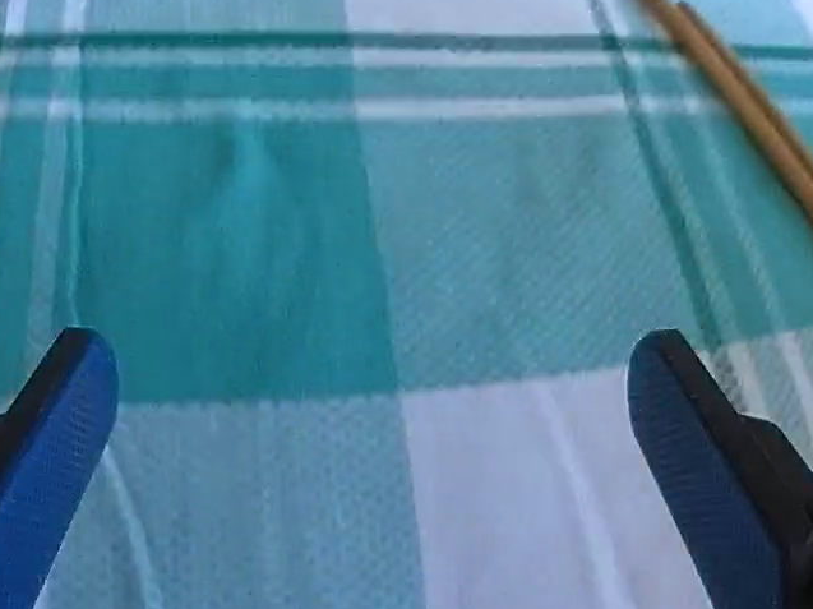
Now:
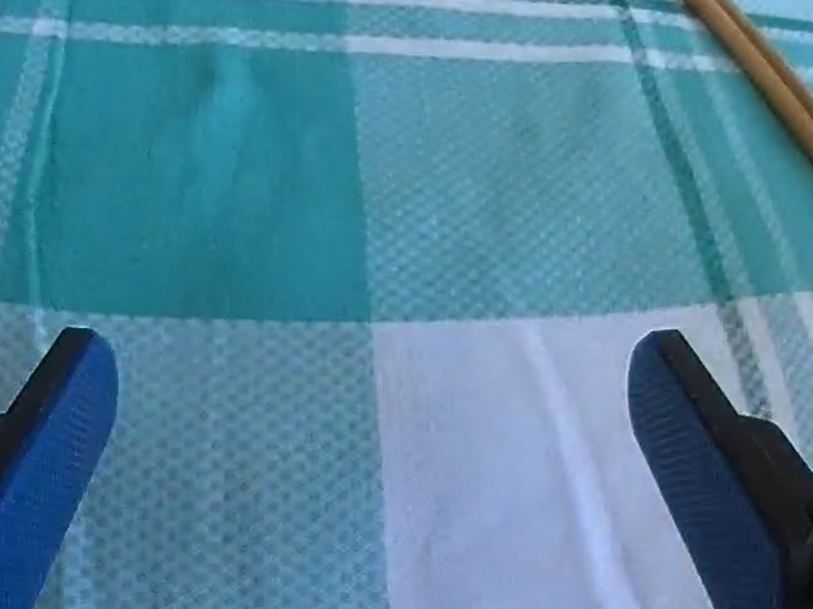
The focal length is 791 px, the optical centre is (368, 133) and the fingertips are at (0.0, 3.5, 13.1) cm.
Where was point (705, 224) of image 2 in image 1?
[697, 272]
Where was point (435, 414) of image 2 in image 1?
[462, 474]
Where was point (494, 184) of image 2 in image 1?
[503, 248]
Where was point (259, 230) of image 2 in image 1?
[291, 312]
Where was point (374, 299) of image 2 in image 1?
[401, 372]
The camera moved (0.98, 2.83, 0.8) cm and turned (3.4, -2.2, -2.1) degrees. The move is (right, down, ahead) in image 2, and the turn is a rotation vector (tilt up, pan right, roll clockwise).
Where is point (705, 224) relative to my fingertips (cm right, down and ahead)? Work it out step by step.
In image 1: (697, 272)
Lens distortion: large, but it mostly cancels out here
Without the rotation = (697, 272) rotated by (-3.4, 2.2, 2.1) degrees = (731, 337)
Parallax in y = 337 - 224 = 113 px
Pixels from centre = 337 - 133 = 204 px
Depth = (focal length * move down - pixels from centre * move ahead) / parallax = (791 * 2.83 - 204 * 0.8) / 113 = (2238.53 - 163.2) / 113 = 2075.33 / 113 = 18.4 cm
Right of the camera: about 8.4 cm
Down from the camera: about 2.3 cm
Offset = (right, down, depth) - fingertips = (8.4, 2.3, 18.4) - (0.0, 3.5, 13.1) = (8.4, -1.2, 5.3) cm
If I closed now, would that point be between the fingertips? no
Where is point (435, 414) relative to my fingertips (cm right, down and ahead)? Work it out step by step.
In image 1: (462, 474)
Lens distortion: too large to triangulate
Estimated depth: about 13.8 cm
Right of the camera: about 1.2 cm
Down from the camera: about 5.1 cm
Offset = (right, down, depth) - fingertips = (1.2, 5.1, 13.8) - (0.0, 3.5, 13.1) = (1.2, 1.6, 0.7) cm
If I closed now, would that point be between the fingertips? maybe
